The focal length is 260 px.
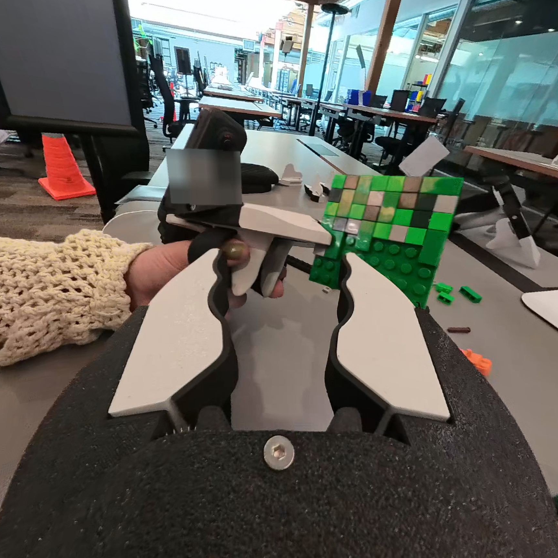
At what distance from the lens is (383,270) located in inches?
5.18

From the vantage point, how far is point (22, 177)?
2.281m

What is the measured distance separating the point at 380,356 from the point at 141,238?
36.7 centimetres

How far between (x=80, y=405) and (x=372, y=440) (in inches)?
2.57

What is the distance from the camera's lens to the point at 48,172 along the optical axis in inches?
77.65

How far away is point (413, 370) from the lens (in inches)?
2.73

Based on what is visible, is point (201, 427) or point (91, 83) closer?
point (201, 427)

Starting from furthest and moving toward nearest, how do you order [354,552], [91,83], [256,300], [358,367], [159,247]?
[91,83] → [256,300] → [159,247] → [358,367] → [354,552]

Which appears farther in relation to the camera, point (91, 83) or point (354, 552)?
point (91, 83)

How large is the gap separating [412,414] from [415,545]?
0.080 feet

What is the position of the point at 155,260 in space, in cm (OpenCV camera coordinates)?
(-9.2, -1.4, 19.6)

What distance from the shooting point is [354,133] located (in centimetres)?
374.5

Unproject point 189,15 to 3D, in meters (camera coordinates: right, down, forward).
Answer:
(-1.692, -5.028, 4.878)

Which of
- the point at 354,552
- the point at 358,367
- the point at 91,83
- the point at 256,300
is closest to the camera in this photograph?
the point at 354,552

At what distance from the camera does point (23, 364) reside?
19.9 cm

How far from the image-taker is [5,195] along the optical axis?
199.8 cm

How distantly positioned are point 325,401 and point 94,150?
723mm

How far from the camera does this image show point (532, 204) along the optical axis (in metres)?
3.310

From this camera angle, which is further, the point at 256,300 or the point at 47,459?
the point at 256,300

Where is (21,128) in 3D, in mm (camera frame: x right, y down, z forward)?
(-484, -284, 492)

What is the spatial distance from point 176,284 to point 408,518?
91 mm

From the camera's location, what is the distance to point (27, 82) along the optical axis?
47.0 cm

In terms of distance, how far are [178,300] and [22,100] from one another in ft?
2.198
